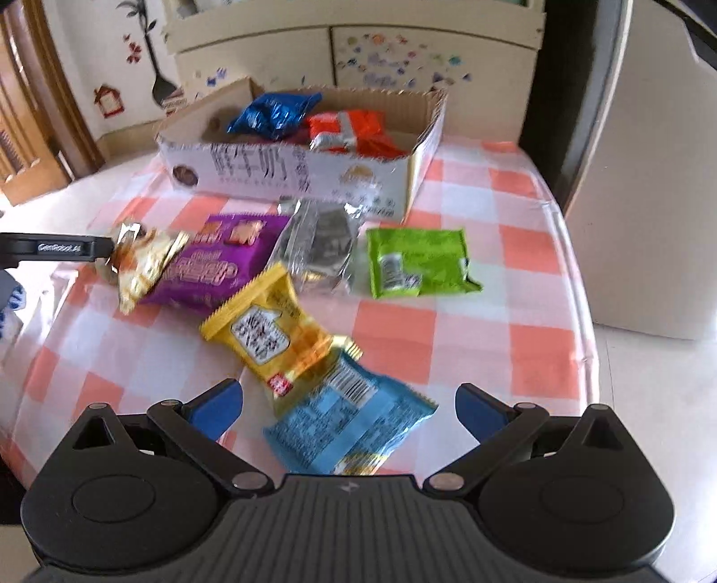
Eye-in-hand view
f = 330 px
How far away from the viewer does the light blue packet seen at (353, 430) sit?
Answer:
~17.2 cm
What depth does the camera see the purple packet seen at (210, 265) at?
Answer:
~23.3 cm
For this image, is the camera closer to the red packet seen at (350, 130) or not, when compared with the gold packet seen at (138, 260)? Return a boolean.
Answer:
false
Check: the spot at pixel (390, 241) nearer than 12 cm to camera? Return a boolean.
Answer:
false
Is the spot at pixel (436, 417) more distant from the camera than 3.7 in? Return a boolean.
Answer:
true
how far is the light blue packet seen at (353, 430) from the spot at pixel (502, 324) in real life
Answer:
~13.1 cm
